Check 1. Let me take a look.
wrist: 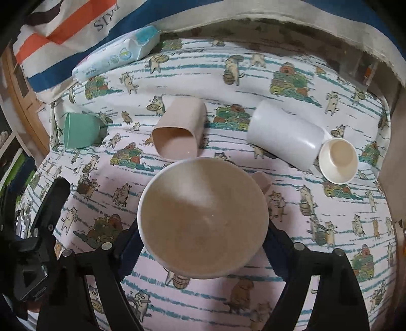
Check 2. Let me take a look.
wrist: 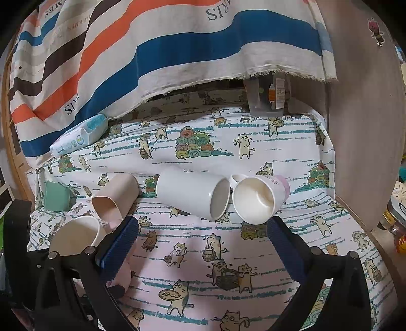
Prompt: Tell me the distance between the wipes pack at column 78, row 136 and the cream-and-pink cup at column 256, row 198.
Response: 45.0 cm

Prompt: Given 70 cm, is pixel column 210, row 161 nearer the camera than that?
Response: yep

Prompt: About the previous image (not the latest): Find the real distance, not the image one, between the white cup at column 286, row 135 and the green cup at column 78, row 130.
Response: 41.5 cm

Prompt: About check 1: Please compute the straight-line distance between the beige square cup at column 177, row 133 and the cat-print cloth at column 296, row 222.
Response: 25.0 cm

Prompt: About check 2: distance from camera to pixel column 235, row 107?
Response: 35.9 cm

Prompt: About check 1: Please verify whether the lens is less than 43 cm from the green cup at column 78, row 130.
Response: yep

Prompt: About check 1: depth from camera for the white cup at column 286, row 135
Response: 19.6 cm

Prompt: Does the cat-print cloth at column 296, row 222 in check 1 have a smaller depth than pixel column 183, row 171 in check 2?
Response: yep

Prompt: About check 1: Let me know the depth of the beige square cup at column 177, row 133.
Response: 28.6 cm

